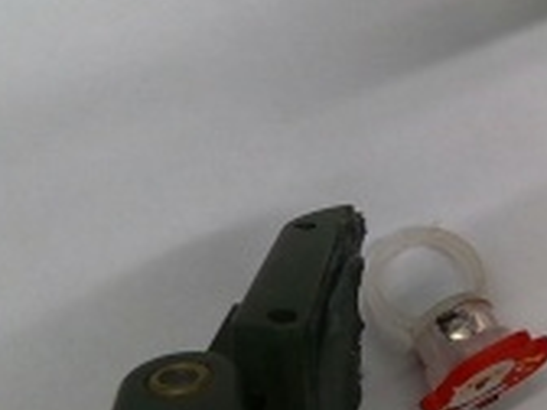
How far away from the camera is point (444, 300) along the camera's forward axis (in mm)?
113

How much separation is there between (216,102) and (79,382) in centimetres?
5.3

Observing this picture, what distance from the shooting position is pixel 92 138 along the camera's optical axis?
0.131 metres

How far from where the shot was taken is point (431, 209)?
0.423 ft

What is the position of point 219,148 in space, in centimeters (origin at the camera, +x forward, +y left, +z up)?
(13.1, 0.9, 1.0)

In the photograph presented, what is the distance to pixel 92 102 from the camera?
133 millimetres

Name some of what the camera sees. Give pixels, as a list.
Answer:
- small toy ring (457, 327)

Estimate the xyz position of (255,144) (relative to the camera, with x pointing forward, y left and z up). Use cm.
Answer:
(13.2, 0.2, 1.1)

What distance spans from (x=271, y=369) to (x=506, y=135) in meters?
0.088

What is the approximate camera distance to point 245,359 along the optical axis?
0.213 ft

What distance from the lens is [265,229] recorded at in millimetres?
127

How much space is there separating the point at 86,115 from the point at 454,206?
6.6 cm

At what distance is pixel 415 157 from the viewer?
132 mm

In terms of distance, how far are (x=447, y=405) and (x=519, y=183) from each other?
0.048 metres

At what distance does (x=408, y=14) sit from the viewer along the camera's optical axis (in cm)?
14.0
